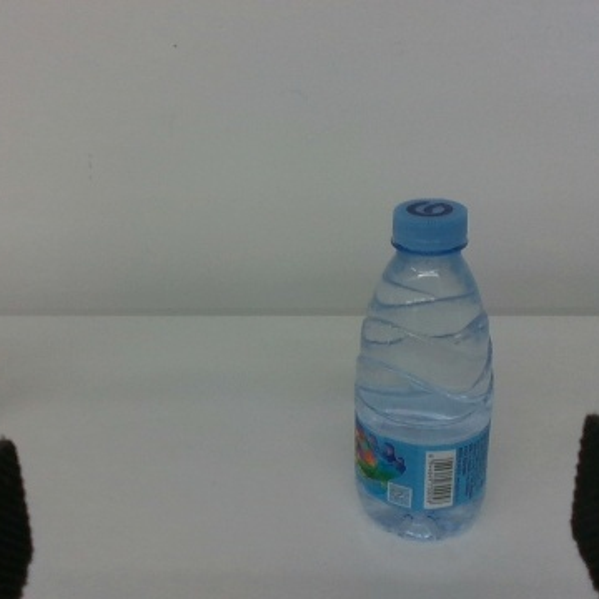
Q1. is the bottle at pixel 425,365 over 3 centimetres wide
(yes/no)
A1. Yes.

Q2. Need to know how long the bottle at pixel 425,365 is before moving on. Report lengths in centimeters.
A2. 16.3

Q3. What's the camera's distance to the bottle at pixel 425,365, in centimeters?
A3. 33.4

